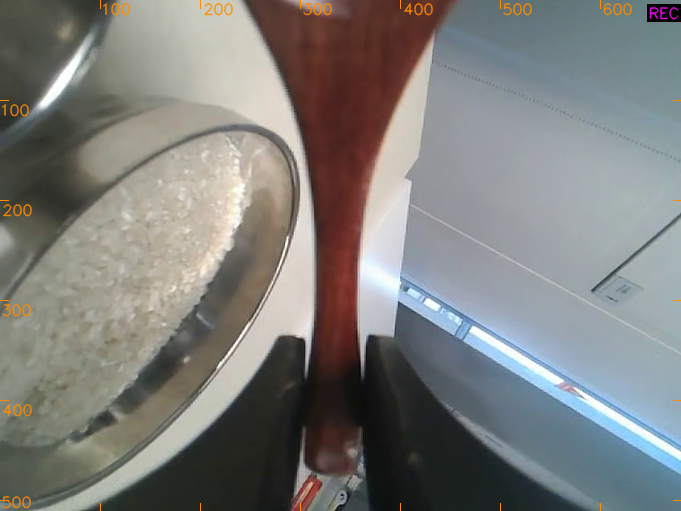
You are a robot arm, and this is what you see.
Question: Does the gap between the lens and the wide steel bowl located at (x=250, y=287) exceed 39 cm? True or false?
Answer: false

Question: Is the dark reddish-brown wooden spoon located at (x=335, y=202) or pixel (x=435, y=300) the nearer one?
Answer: the dark reddish-brown wooden spoon located at (x=335, y=202)

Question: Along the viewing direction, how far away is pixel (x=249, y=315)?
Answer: 23.5 cm

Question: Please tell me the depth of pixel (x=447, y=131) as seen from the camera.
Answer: 117.6 cm

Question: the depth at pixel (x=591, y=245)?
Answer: 125.7 cm

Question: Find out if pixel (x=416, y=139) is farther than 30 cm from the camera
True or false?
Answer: true

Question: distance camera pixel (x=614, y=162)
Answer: 98.8 cm

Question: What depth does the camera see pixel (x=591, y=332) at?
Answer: 161.9 cm

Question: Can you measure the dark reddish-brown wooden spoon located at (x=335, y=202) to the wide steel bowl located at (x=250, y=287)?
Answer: 15.3 cm

